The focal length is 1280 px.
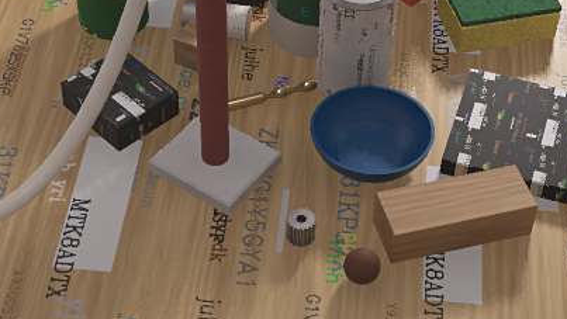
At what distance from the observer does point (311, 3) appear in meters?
1.16

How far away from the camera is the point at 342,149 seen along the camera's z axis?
1.12 meters

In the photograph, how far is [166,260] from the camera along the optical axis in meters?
1.04

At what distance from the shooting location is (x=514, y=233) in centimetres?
105.7

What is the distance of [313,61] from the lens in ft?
3.95

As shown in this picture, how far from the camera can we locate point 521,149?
110.7 centimetres

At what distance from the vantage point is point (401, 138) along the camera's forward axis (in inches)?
44.39

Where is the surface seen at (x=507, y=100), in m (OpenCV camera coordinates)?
(0.201, -0.053, 1.148)

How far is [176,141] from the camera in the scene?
3.639 ft

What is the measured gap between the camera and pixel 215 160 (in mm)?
1085
